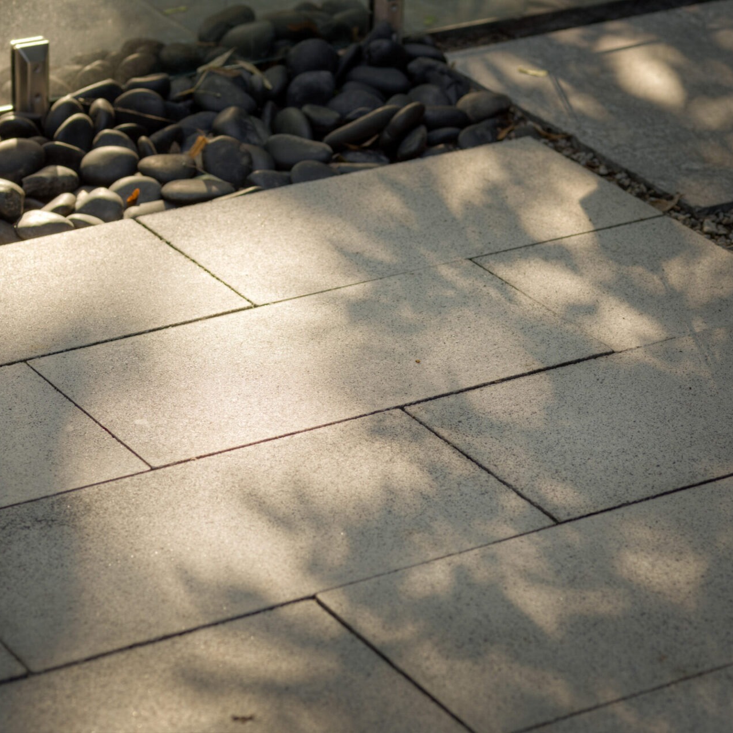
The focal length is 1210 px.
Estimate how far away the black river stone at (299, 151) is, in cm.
629.7
